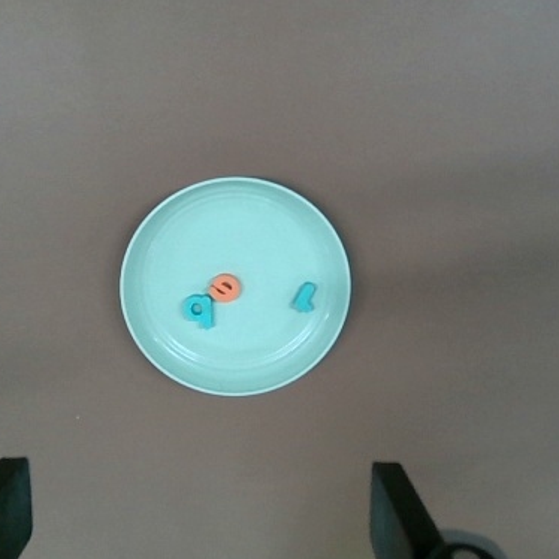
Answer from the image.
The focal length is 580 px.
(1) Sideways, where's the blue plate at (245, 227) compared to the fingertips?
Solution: right by 15 mm
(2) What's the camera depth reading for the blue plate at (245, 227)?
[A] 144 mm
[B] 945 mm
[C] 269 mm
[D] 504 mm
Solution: D
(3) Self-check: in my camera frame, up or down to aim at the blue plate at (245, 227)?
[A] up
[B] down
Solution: A
